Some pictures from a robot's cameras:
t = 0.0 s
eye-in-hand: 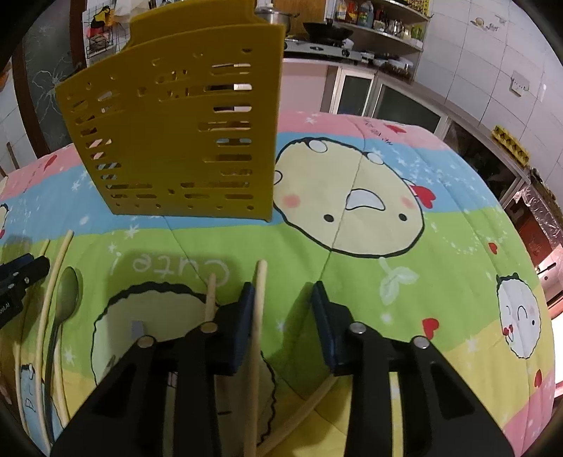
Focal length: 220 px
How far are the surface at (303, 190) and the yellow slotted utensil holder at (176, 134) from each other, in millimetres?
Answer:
Approx. 109 mm.
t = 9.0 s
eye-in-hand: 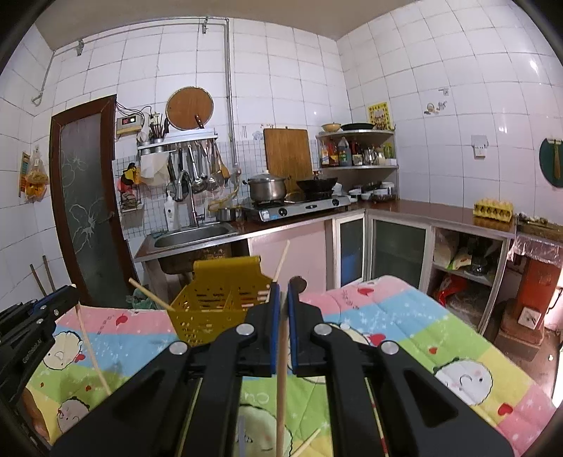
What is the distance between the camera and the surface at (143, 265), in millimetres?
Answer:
Approx. 899 mm.
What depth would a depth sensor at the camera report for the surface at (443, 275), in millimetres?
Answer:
Approx. 1214 mm.
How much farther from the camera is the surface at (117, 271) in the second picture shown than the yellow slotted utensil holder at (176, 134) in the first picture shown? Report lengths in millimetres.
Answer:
1216 mm.
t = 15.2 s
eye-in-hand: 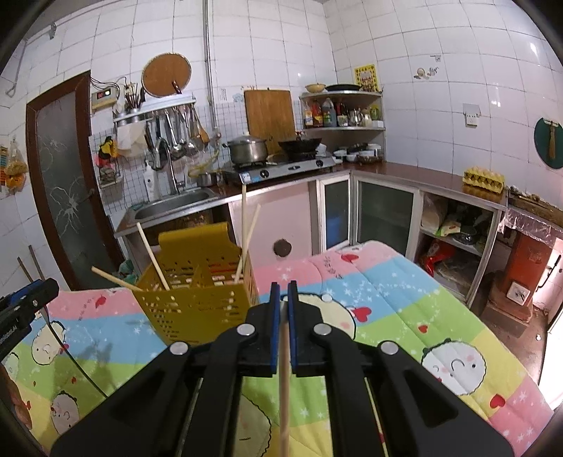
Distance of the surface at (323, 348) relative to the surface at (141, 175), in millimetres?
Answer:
Approx. 1621 mm.
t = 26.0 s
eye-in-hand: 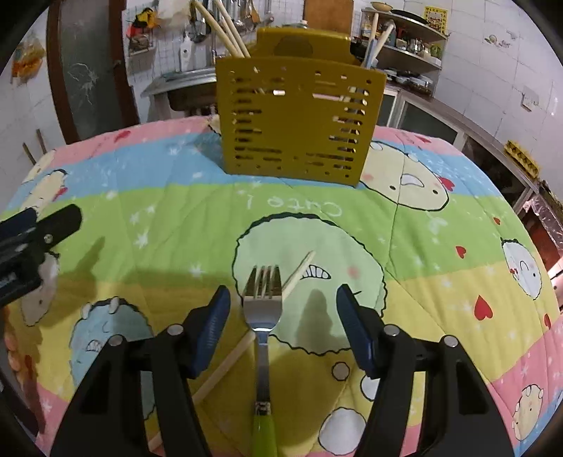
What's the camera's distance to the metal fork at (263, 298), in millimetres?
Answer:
Approx. 128 mm.
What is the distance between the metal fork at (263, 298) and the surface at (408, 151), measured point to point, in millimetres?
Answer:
Approx. 321 mm.
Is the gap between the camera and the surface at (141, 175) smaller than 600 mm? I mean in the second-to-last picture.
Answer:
No.
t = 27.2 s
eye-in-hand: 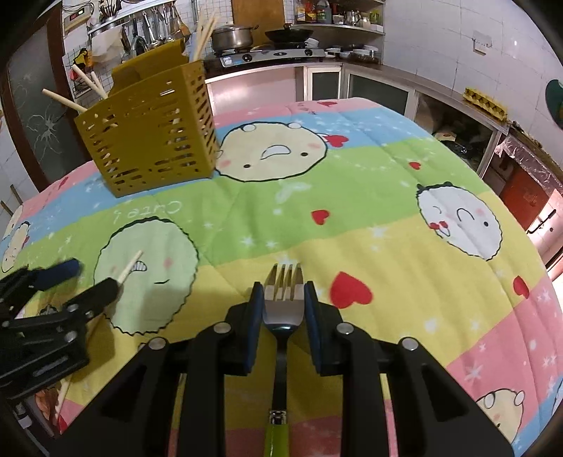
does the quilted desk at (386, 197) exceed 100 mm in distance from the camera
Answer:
Yes.
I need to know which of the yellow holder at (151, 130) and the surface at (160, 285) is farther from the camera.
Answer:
The yellow holder at (151, 130).
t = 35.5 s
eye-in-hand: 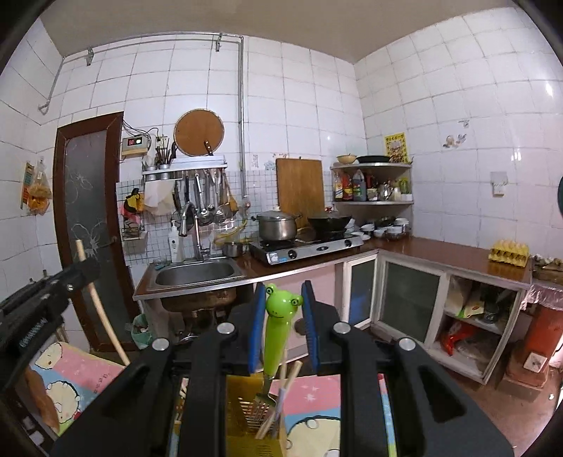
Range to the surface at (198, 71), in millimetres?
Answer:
Approx. 1289 mm.
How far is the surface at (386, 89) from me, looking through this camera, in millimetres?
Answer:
Approx. 1657 mm.
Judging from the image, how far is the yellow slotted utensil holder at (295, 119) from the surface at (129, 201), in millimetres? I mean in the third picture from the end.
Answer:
Approx. 194 mm.
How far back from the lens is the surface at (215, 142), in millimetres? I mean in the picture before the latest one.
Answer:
Approx. 256 mm.
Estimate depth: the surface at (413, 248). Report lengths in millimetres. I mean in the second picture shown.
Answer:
Approx. 1231 mm.
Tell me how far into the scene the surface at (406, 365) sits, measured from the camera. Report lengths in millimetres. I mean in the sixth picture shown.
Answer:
Approx. 50 mm.
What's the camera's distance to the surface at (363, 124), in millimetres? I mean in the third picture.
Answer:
Approx. 1599 mm.
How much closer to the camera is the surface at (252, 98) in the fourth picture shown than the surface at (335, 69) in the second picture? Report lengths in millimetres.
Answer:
1729 mm.
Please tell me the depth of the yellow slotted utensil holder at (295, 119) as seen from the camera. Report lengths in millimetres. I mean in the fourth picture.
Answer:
Approx. 184 mm.
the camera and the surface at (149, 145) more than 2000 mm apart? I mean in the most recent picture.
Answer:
No.
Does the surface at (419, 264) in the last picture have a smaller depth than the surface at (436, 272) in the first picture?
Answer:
No.
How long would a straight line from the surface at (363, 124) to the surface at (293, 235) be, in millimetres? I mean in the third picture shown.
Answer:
Approx. 1137 mm.
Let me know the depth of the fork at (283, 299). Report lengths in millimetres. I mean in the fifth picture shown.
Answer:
Approx. 116 mm.
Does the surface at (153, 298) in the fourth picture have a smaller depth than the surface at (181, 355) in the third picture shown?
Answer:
No.
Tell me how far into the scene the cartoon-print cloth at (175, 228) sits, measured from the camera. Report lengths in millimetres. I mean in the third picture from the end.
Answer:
Approx. 174 mm.
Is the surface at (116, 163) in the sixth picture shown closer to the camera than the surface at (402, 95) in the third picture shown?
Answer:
Yes.
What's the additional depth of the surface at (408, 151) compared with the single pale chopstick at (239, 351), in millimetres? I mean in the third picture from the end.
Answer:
Approx. 177 mm.
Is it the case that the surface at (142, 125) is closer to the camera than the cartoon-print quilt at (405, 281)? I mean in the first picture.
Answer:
Yes.
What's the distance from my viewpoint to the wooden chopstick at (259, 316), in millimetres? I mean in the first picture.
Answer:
Approx. 113 mm.
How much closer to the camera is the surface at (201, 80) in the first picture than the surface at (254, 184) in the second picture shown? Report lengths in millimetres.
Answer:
1296 mm.
